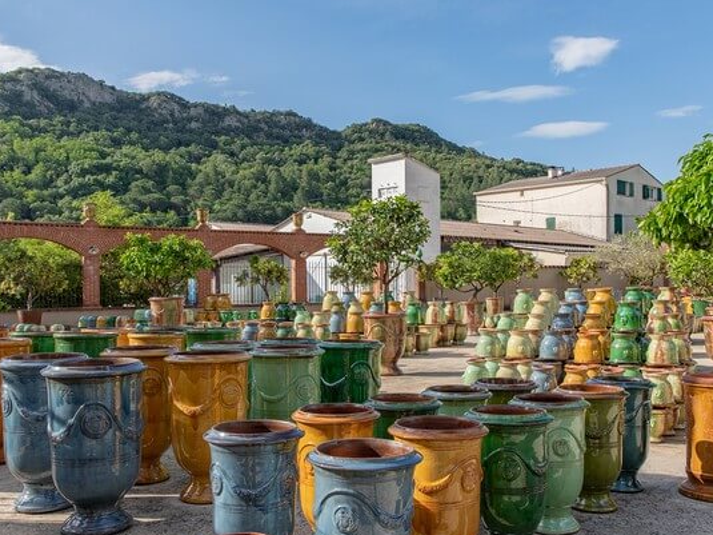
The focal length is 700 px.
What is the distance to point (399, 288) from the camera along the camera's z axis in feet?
89.2

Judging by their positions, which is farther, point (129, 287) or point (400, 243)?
point (129, 287)

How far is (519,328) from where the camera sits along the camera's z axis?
963 cm

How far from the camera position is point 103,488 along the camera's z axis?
4.15 metres

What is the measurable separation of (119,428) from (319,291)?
24566 mm

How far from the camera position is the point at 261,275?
2530 cm

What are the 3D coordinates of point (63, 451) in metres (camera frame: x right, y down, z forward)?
(-1.72, 1.08, 4.10)

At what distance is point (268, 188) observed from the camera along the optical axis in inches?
1994

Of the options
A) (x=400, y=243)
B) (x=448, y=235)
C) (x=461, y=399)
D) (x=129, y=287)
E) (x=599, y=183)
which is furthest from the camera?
(x=599, y=183)

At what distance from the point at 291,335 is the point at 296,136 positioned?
6029 centimetres

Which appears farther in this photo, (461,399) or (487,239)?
(487,239)

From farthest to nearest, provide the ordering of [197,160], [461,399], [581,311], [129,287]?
[197,160] → [129,287] → [581,311] → [461,399]

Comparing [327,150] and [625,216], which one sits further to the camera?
[327,150]

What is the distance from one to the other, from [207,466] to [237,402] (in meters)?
0.48

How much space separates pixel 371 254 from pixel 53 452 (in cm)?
1154

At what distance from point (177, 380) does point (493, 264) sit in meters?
16.8

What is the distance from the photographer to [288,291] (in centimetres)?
2734

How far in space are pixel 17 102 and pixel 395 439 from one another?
60.7m

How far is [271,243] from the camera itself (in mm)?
26050

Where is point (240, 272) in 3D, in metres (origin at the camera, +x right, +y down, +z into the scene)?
(-4.71, 0.23, 28.52)

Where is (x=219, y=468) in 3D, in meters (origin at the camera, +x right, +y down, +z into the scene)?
(-0.69, 1.02, 3.50)

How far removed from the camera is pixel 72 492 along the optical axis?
4.14 metres

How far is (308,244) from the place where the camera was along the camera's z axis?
26.8 metres
